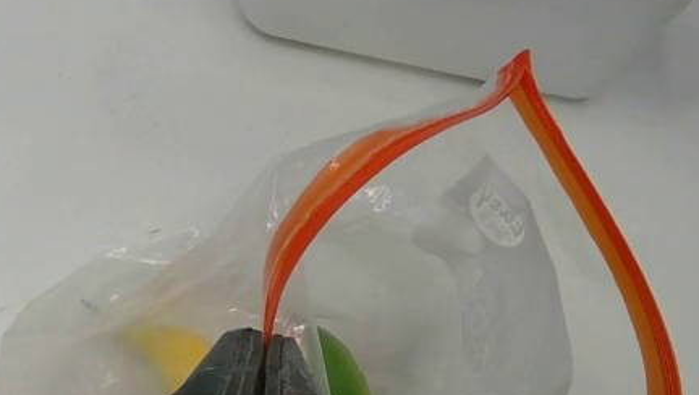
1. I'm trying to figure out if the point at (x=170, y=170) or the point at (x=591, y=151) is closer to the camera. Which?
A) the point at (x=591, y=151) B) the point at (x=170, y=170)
B)
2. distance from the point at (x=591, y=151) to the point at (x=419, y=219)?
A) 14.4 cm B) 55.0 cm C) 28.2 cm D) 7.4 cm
A)
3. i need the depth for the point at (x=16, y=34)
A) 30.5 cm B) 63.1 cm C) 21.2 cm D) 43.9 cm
D)
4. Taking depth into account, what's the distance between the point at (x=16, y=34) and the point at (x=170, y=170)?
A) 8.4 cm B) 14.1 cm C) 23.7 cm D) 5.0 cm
B)
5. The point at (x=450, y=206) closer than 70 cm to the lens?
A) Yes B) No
A)
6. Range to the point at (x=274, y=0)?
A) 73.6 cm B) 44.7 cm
B)
